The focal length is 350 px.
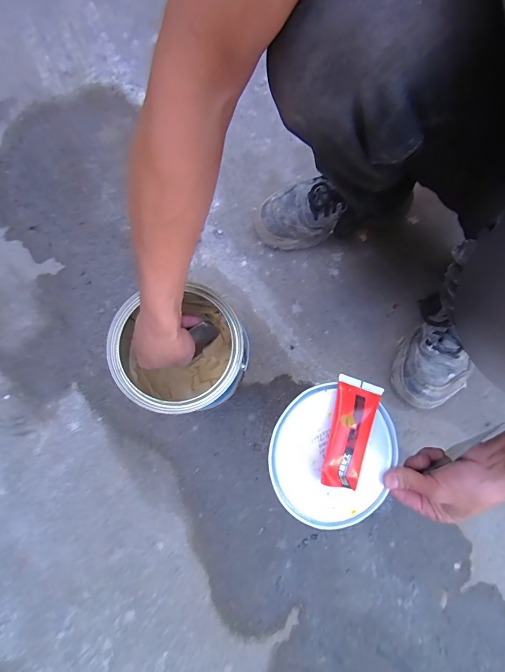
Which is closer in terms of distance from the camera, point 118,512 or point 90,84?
point 118,512

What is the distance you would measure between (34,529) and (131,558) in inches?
5.78

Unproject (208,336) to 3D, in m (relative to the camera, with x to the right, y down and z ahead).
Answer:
(-0.067, 0.001, 0.527)

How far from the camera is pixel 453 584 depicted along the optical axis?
0.504 metres

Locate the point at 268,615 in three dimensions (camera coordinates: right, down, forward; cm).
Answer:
(2.2, 39.2, 49.4)

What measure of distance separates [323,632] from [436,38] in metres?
0.651

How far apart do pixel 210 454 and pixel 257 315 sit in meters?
0.233

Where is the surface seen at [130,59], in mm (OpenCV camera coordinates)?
(-233, -529, 672)

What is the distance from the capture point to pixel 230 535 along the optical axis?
51.6 centimetres

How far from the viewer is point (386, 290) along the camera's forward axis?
597 millimetres

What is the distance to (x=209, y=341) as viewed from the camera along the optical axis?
53.6 cm

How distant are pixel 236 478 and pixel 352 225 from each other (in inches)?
17.28

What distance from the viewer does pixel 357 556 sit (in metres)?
0.519

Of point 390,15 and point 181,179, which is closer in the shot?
point 390,15

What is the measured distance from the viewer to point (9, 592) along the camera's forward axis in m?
0.491

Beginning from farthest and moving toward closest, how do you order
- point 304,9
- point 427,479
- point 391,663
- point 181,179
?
point 391,663
point 427,479
point 181,179
point 304,9

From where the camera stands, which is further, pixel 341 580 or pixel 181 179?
pixel 341 580

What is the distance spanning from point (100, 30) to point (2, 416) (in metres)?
0.736

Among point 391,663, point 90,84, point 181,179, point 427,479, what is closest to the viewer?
point 181,179

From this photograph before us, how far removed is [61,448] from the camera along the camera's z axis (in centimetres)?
53.3

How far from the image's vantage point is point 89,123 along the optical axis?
0.643 meters

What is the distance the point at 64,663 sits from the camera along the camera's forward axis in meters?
0.475

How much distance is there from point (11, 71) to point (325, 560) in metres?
1.024
